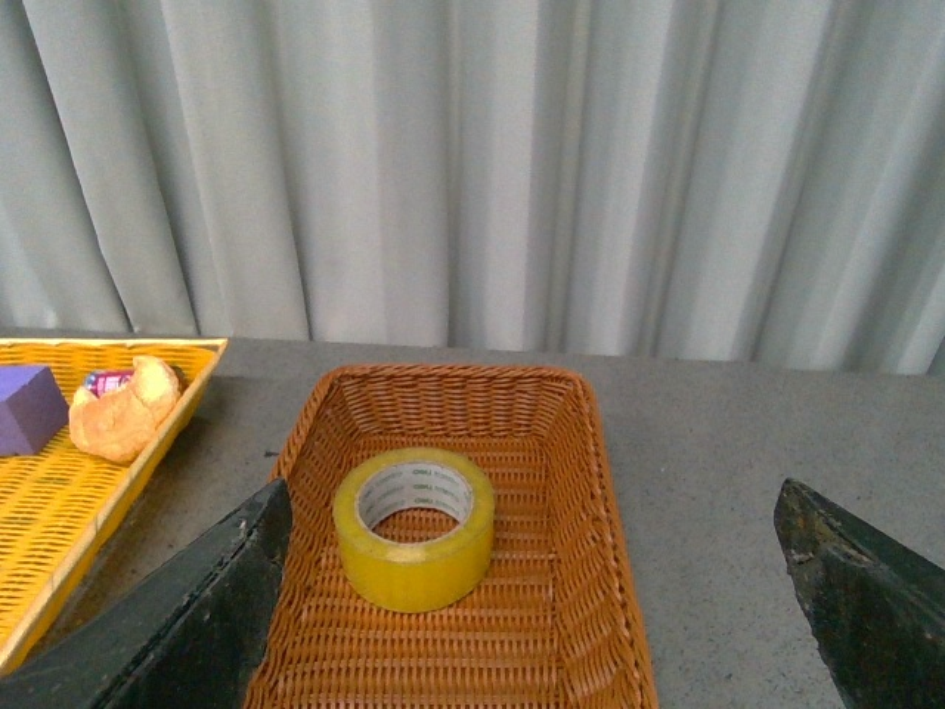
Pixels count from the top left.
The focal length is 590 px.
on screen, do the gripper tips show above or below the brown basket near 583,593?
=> The gripper tips appear above the brown basket near 583,593 in the shot.
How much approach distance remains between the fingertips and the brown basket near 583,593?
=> The brown basket near 583,593 lies ahead of the gripper tips, along the gripper axis, by 17.4 cm.
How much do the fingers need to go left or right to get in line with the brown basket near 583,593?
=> The left/right displacement of the brown basket near 583,593 relative to the tool tip is 6.2 cm to the right.
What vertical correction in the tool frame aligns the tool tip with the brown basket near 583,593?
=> To bring the jaws onto the brown basket near 583,593 vertically in the wrist view, the gripper should travel 24.6 cm down.
